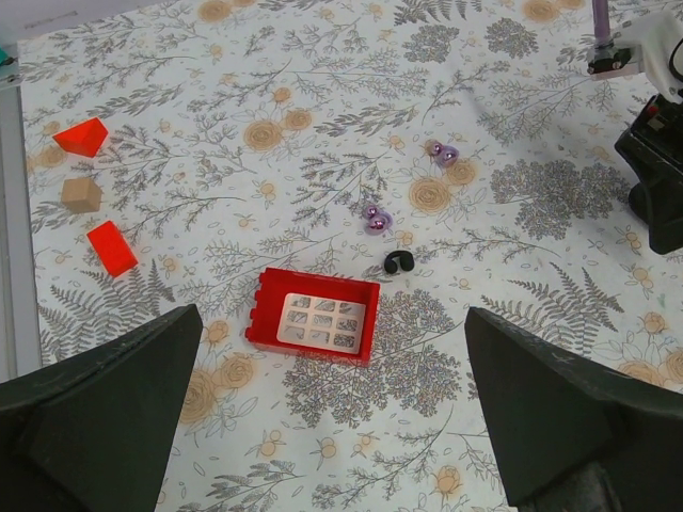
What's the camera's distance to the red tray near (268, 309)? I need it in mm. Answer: 384 mm
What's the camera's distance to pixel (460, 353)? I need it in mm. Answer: 382 mm
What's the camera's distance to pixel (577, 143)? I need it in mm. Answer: 462 mm
